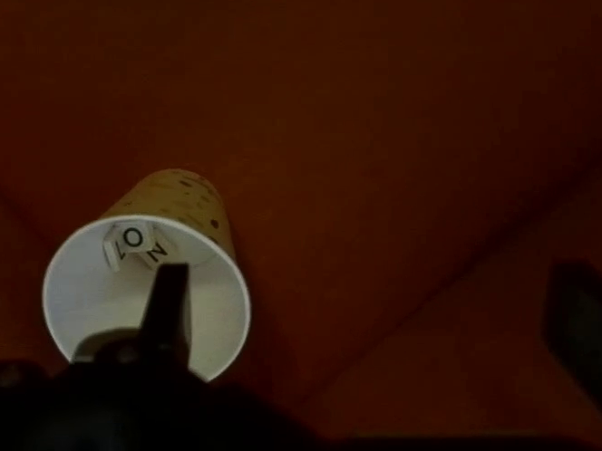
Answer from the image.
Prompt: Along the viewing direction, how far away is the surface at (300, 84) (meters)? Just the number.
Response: 0.378

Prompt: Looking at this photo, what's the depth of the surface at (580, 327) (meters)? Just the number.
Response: 0.151

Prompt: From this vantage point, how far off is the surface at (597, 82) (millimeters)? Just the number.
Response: 415

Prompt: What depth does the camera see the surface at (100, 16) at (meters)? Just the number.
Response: 0.348

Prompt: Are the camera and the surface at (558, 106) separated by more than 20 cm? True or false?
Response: True

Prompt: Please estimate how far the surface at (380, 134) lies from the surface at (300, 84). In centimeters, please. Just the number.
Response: 5.7

